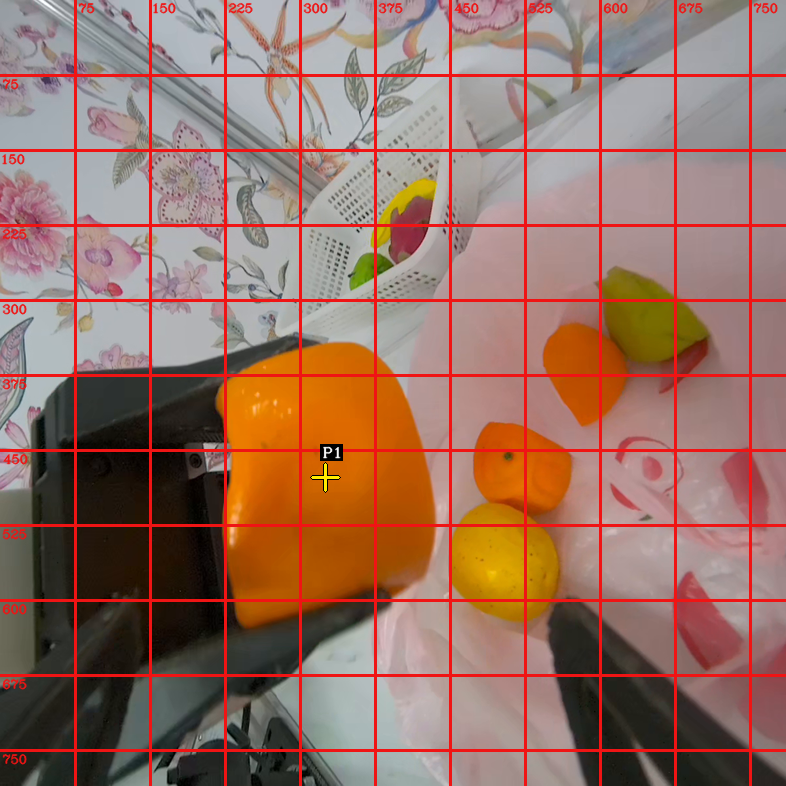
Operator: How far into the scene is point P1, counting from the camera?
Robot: The camera is 0.093 metres from point P1.
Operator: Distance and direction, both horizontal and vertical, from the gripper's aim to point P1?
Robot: Shift 0.004 metres left and 0.029 metres up.
